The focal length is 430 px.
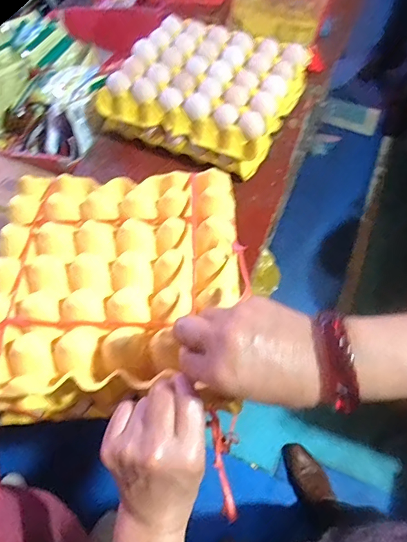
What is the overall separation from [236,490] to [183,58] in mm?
1169

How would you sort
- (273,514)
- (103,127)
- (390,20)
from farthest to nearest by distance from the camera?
(390,20)
(273,514)
(103,127)

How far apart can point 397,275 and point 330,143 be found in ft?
2.468

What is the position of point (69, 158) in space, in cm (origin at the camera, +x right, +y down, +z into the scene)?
(-25.4, -21.4, 80.9)

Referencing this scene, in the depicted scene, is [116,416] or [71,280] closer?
[116,416]

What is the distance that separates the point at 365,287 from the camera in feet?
5.604

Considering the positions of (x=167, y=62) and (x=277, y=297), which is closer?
(x=167, y=62)

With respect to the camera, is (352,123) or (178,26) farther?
(352,123)

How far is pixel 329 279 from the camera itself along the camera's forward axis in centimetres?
172.3

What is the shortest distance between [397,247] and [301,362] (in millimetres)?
1465

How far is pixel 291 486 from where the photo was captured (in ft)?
4.321

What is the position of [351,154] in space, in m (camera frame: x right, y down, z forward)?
(0.732, -0.579, 2.119)

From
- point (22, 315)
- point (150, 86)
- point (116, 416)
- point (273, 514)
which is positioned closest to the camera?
point (116, 416)

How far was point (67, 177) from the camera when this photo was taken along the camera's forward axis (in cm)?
58.5

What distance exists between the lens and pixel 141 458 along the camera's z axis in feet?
1.057

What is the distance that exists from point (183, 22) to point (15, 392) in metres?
0.795

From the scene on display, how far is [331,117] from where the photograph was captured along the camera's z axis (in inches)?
83.35

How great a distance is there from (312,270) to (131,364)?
1.390 meters

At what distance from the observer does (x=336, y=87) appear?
2111mm

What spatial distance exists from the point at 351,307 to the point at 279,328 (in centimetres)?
149.1

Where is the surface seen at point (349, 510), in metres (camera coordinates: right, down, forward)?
(0.425, 0.698, 1.245)

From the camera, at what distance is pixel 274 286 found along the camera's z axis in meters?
1.093

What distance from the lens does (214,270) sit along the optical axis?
49.4cm
